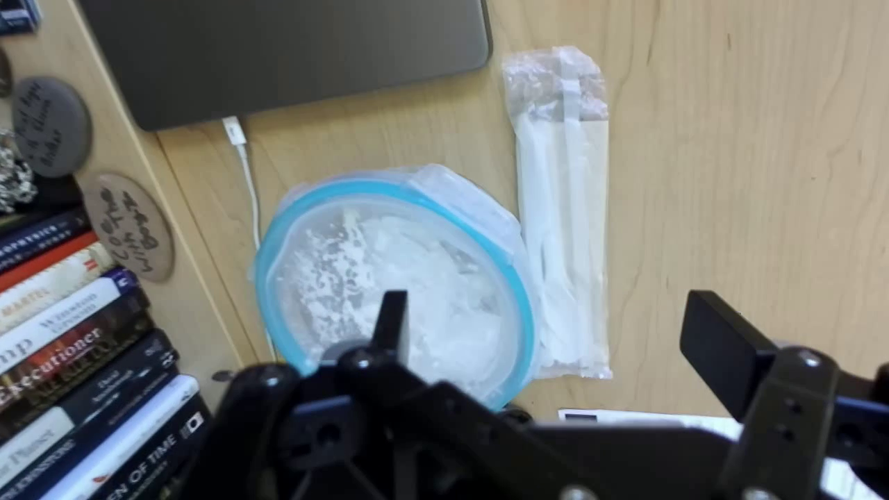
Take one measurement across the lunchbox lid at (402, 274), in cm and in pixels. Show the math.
True size ≈ 15.0 cm
Edges: (262, 247), (538, 301)
Size in pixels = √((538 − 262)² + (301 − 247)²) = 281 px
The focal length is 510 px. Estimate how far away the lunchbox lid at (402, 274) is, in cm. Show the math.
Distance from the camera = focal length × true size ÷ size in pixels = 510 × 15.0 ÷ 281 = 27.2 cm
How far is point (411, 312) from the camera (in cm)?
28.0
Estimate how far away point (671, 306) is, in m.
0.319
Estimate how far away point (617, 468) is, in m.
0.085
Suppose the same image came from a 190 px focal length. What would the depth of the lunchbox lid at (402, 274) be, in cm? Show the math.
Distance from the camera = focal length × true size ÷ size in pixels = 190 × 15.0 ÷ 281 = 10.1 cm
